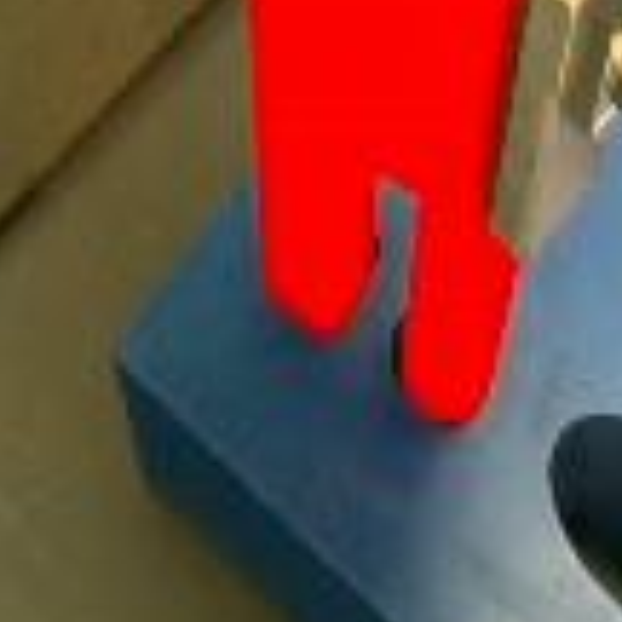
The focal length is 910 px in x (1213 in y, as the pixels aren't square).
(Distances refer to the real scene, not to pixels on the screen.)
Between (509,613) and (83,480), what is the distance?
11.7 centimetres

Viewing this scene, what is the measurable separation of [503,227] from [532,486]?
69mm

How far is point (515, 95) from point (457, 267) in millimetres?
42

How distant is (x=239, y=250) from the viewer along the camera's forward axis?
0.687 ft

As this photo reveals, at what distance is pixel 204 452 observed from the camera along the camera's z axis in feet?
0.633

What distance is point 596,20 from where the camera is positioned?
0.335ft

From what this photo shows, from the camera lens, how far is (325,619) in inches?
7.98

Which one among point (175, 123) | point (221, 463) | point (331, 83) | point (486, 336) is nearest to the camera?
point (331, 83)

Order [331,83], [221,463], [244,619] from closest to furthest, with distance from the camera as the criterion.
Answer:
[331,83] → [221,463] → [244,619]

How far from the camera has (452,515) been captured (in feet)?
0.602

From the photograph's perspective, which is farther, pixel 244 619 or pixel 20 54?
pixel 20 54

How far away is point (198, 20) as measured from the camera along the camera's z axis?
12.08 inches

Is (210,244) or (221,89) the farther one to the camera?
(221,89)

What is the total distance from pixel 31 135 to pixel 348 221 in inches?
5.38

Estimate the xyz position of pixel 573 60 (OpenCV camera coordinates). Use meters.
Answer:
(0.031, -0.022, 0.106)

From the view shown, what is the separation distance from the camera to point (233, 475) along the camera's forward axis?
19.0cm

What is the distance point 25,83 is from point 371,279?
12.4 centimetres

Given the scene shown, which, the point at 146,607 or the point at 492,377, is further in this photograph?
the point at 146,607

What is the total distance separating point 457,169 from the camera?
13.9 centimetres

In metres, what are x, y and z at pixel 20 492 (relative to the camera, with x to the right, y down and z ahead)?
(-0.075, 0.035, 0.237)

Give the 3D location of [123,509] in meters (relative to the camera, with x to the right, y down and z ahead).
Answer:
(-0.048, 0.038, 0.236)

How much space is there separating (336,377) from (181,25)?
14.6 centimetres

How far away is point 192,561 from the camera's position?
23.1cm
